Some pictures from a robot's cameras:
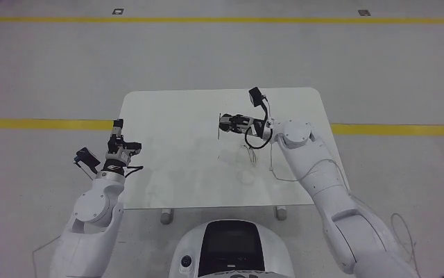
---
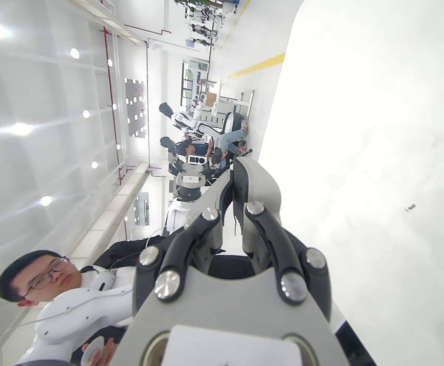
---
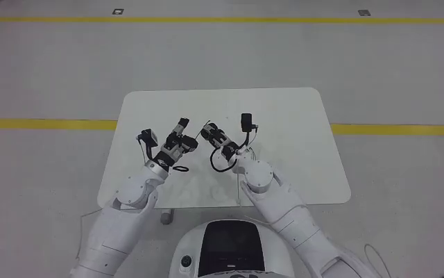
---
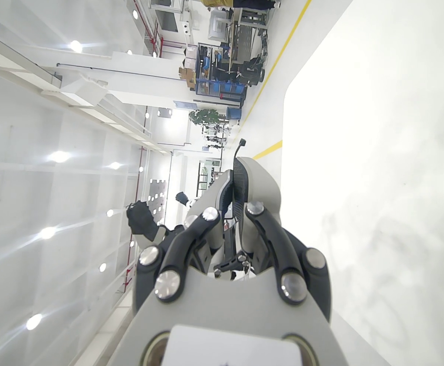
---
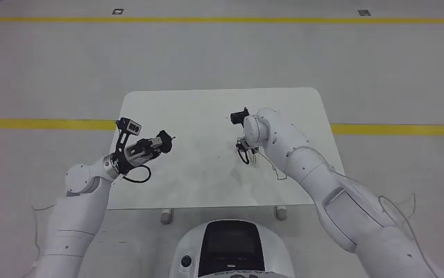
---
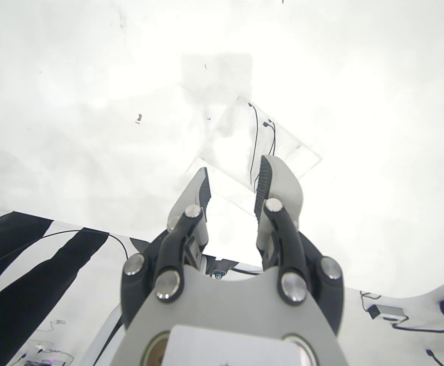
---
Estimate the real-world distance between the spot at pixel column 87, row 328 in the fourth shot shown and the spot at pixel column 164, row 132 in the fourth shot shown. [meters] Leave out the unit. 6.74
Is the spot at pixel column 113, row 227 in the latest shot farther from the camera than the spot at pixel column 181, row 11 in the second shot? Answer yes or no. no
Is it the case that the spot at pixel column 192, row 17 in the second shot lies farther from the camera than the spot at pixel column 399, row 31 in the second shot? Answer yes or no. yes
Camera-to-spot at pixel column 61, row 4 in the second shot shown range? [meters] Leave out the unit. 3.98
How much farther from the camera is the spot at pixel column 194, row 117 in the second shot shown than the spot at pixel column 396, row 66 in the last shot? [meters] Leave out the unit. 2.71
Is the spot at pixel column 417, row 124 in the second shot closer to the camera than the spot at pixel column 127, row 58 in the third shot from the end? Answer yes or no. yes
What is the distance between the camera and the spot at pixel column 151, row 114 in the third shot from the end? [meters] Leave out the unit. 7.13
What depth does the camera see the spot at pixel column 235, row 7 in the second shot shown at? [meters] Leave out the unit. 3.87
